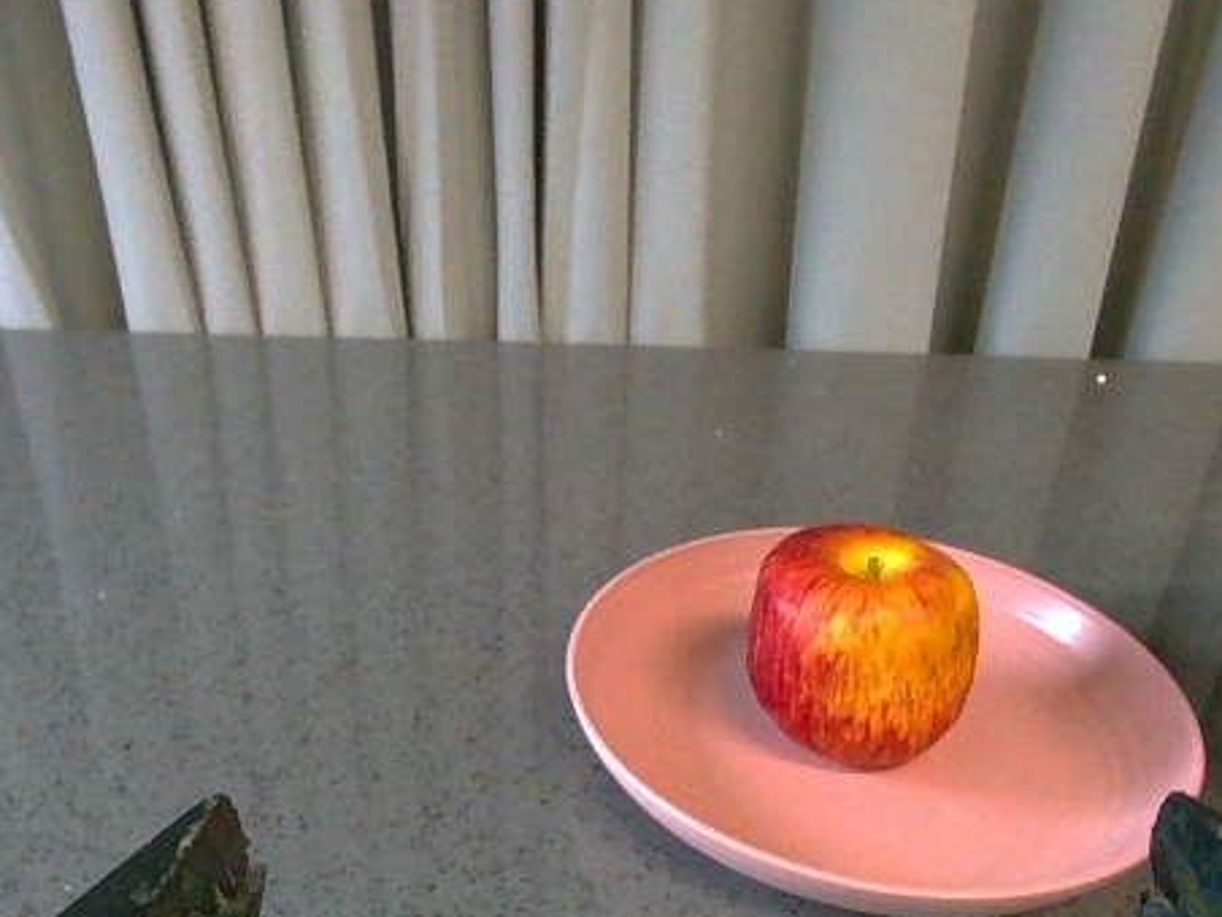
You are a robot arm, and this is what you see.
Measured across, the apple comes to 7 cm.
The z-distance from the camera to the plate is 32 cm.
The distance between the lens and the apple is 30 cm.
